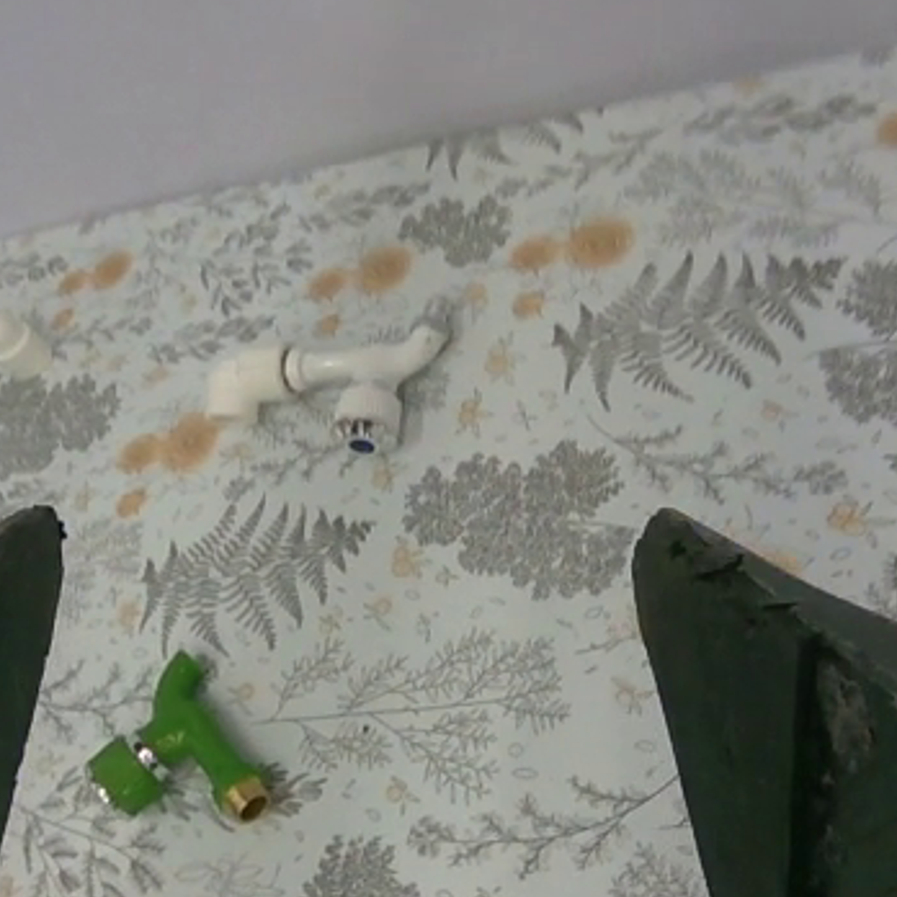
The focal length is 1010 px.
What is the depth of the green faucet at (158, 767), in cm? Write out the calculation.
Real size ~ 6.7 cm
Opposite edges: (102, 798), (221, 733)
Size in the image = sqrt((221 - 102)**2 + (798 - 733)**2) = 136 px
Depth = focal length * real size / size in the image = 1010 * 6.7 / 136 = 49.8 cm
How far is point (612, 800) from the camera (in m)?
0.431
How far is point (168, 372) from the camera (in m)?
0.715
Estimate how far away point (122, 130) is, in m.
0.781
